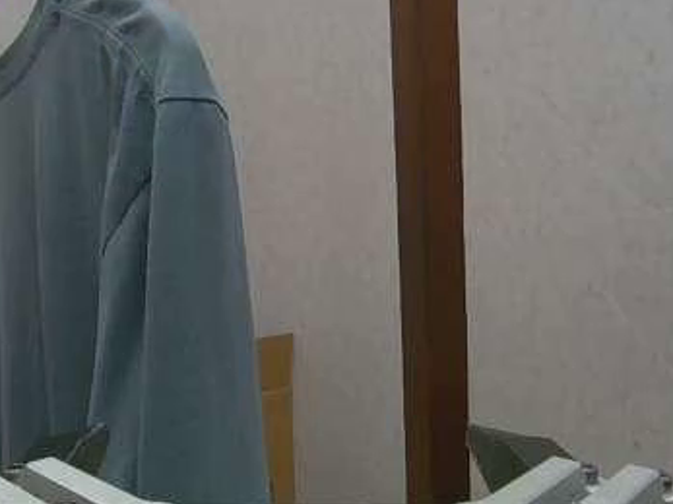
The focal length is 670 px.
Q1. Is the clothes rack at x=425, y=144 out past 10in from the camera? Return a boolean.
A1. true

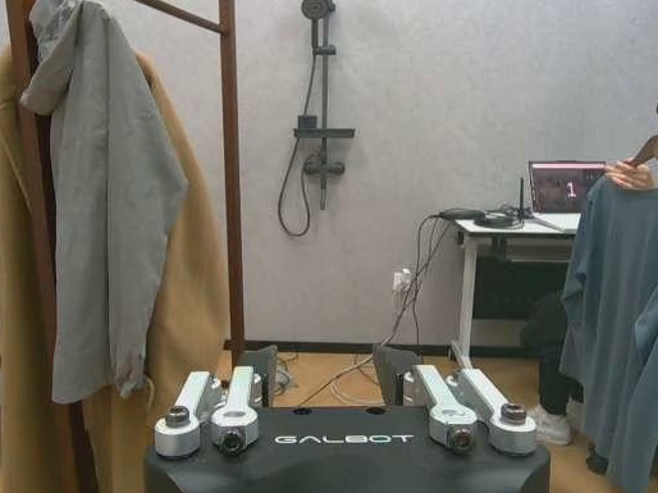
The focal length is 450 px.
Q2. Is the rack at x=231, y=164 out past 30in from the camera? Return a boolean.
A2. true

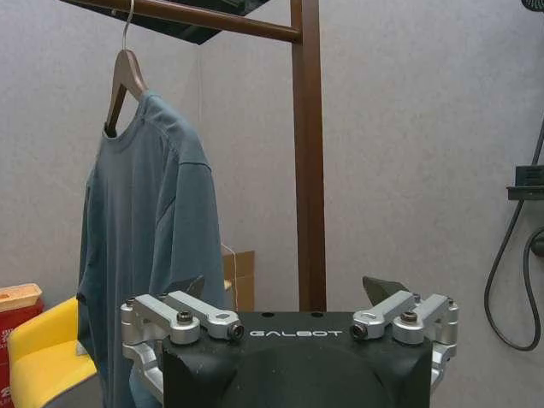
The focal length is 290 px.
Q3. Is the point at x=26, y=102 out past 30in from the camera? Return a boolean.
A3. true

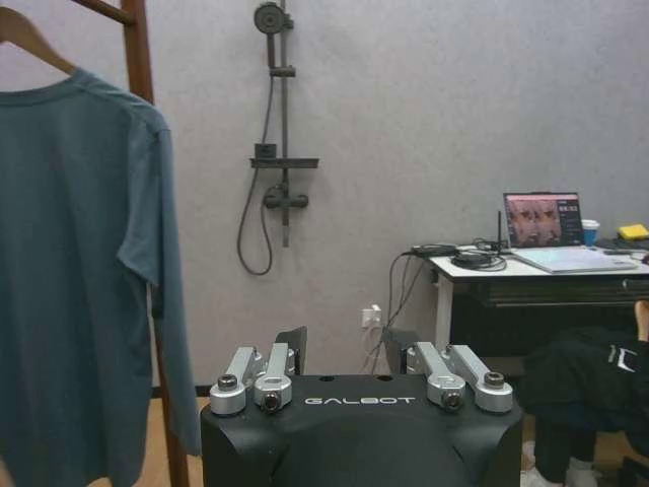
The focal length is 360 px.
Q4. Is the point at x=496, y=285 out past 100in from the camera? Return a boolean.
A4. false

